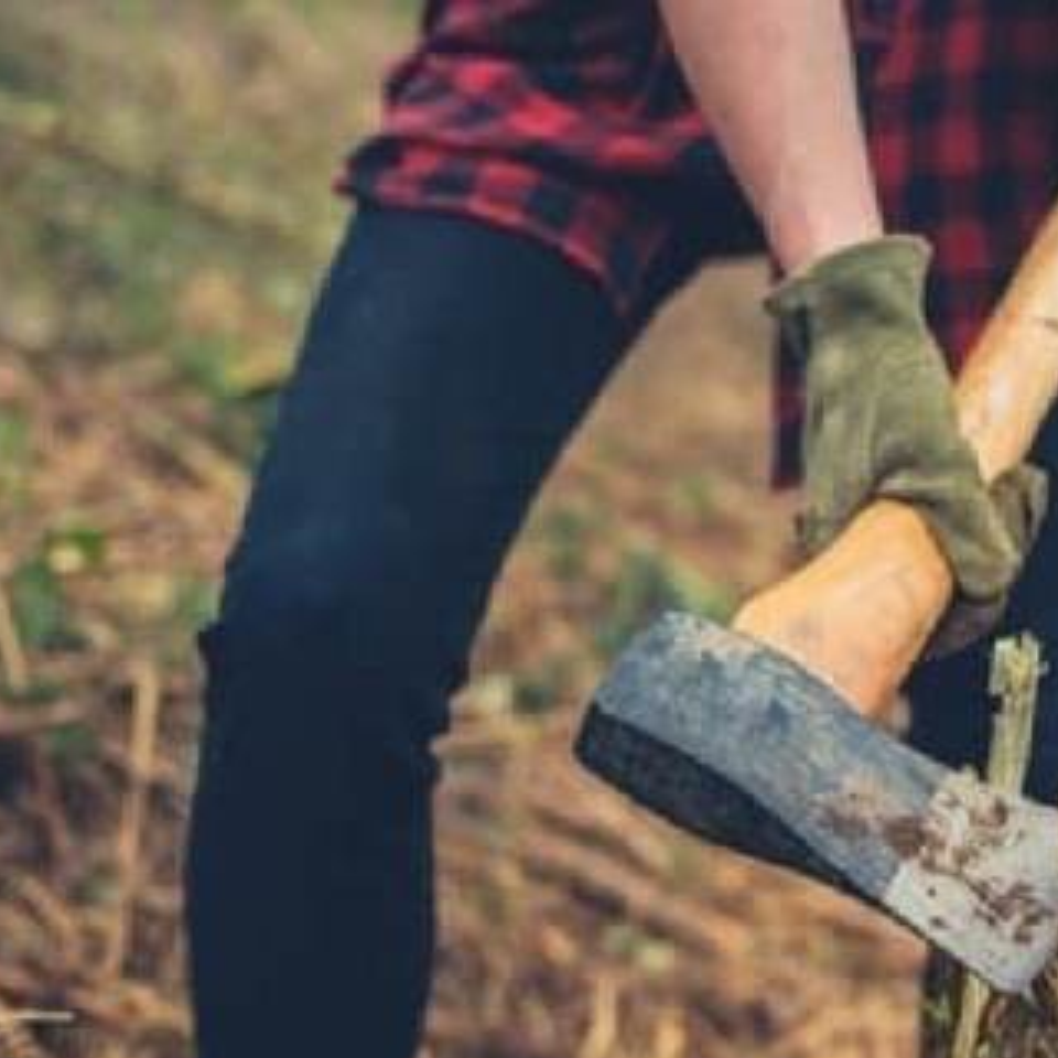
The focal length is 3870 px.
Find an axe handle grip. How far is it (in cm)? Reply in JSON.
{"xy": [1000, 418], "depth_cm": 156.7}
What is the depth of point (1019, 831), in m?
1.39
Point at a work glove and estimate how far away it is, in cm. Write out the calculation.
Pixel: (897, 424)
Edges: (821, 259), (990, 626)
Apparent span = √((990 - 821)² + (626 - 259)²) = 404 px
Physical span ≈ 15.8 cm
Distance from the camera = focal length × physical span / apparent span = 3870 × 15.8 / 404 = 151.4 cm
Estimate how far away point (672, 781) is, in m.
1.37
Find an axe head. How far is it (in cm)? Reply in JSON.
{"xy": [828, 791], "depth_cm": 136.5}
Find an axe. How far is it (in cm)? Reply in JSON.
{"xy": [854, 646], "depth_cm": 144.3}
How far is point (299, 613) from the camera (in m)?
1.53
